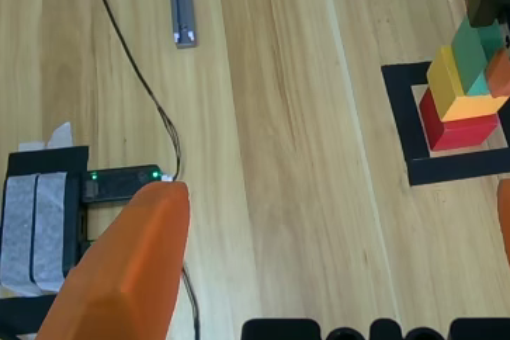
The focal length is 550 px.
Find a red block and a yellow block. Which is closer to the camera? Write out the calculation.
Red block: at (468, 132), depth ~ 39.3 cm
Yellow block: at (453, 104), depth ~ 35.6 cm
Comparison: 35.6 < 39.3
Closer: yellow block
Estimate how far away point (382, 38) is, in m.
0.448
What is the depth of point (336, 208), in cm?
39.7
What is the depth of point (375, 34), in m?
0.449
